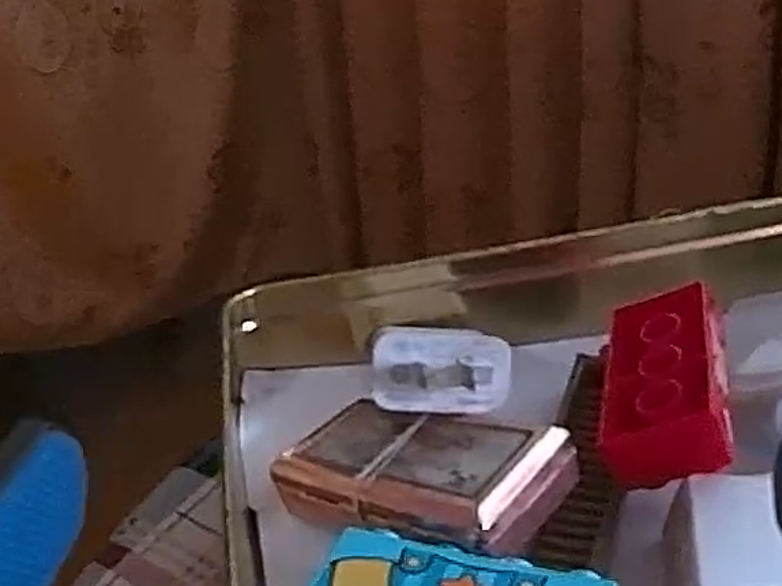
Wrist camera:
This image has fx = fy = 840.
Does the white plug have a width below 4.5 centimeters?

Yes.

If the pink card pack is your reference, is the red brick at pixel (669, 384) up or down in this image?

Up.

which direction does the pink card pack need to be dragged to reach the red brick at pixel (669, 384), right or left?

Right.

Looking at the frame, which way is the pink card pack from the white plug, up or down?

Down.

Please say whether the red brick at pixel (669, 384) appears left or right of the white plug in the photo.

Right.

